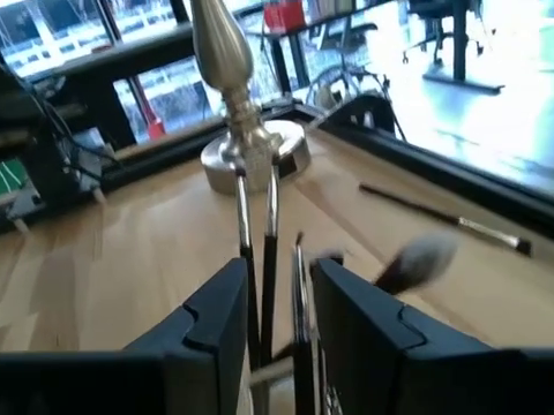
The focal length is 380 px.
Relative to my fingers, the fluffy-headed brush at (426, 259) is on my right.
